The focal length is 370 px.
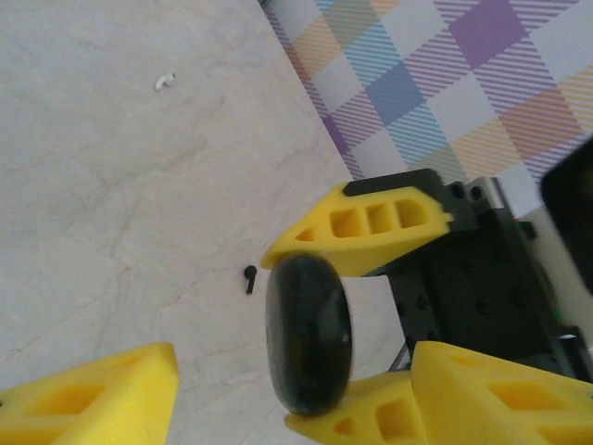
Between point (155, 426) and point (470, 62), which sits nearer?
point (155, 426)

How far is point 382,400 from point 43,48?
1.369 ft

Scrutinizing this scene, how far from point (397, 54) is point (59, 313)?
670 millimetres

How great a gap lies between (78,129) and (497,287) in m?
0.360

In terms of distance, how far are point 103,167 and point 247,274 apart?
18.2 centimetres

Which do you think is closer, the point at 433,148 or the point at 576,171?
the point at 576,171

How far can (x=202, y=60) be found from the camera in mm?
512

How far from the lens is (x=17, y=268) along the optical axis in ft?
0.853

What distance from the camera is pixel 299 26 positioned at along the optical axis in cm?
76.2

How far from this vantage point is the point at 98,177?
0.332 metres

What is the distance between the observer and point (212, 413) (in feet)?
1.049

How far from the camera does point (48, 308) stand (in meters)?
0.264

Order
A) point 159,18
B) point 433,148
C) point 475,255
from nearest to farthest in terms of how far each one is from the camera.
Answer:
point 475,255, point 159,18, point 433,148

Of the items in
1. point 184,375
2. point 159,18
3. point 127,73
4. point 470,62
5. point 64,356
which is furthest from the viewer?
point 470,62

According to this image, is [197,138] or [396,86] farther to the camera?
[396,86]

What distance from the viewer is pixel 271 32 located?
0.706 metres

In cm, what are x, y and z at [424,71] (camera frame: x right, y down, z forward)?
(24.3, -27.6, 65.7)

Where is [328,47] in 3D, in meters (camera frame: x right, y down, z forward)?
(0.076, -0.360, 0.741)

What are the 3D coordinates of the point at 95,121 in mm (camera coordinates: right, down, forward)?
(-191, -100, 353)

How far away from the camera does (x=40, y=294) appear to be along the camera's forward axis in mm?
264

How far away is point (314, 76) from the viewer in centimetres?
77.4

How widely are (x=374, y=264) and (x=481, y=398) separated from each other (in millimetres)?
84

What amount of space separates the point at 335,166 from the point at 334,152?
3.5cm
